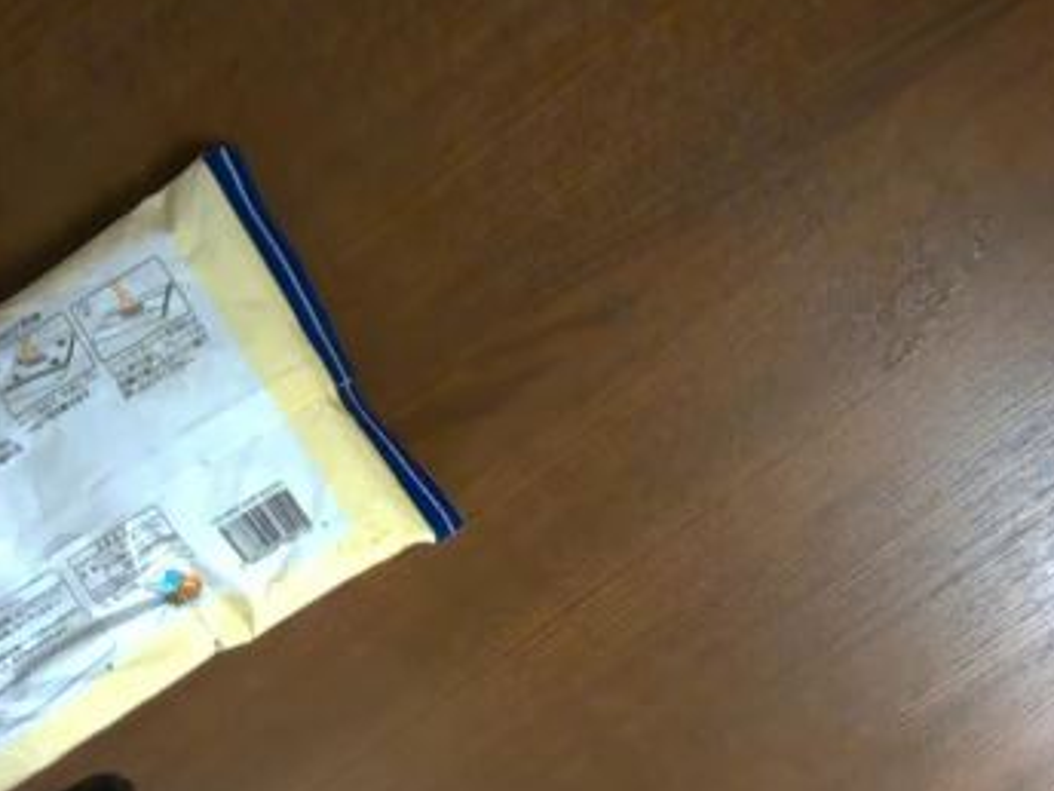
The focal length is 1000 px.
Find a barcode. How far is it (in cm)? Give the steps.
Position in the image: (268, 522)
Endpoints: (232, 545), (296, 504)
Size in the image = sqrt((296 - 232)^2 + (545 - 504)^2) = 76 px
Actual size ≈ 2.4 cm
Depth = focal length * actual size / size in the image = 1000 * 2.4 / 76 = 31.6 cm
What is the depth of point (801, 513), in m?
0.354
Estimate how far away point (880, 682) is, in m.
0.369
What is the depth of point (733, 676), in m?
0.364
